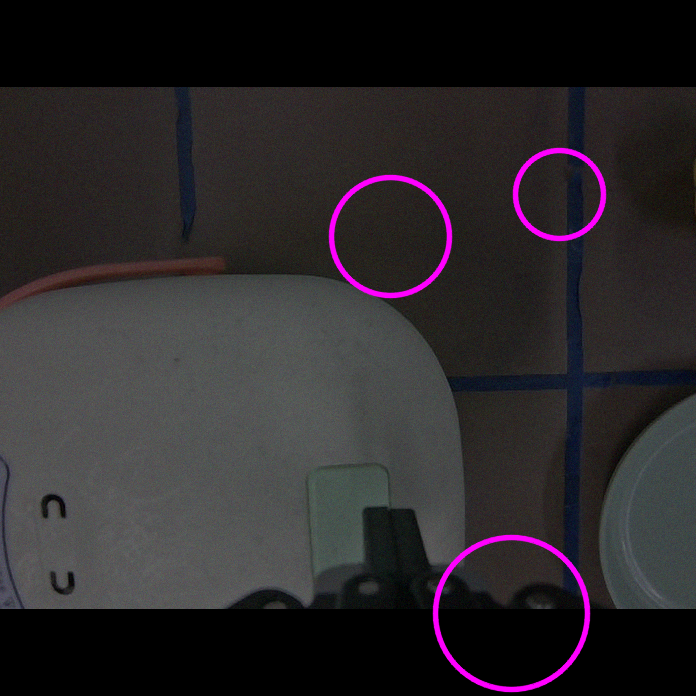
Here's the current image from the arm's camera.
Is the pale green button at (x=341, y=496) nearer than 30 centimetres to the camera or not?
yes
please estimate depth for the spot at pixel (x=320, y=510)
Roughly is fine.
17 centimetres
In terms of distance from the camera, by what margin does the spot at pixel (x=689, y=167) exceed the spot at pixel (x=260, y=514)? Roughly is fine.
16 centimetres
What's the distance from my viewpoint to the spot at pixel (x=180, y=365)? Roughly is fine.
17 centimetres
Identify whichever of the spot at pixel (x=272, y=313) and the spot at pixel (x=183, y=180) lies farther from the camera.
the spot at pixel (x=183, y=180)
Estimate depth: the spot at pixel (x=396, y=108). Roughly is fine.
33 centimetres
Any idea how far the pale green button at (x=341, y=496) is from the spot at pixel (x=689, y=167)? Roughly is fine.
31 centimetres
